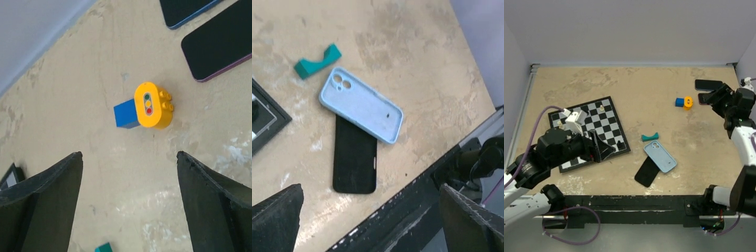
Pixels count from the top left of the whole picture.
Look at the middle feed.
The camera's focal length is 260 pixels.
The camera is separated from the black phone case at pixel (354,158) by 425 mm.
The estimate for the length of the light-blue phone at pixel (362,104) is 154 mm.
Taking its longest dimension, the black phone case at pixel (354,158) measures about 112 mm.
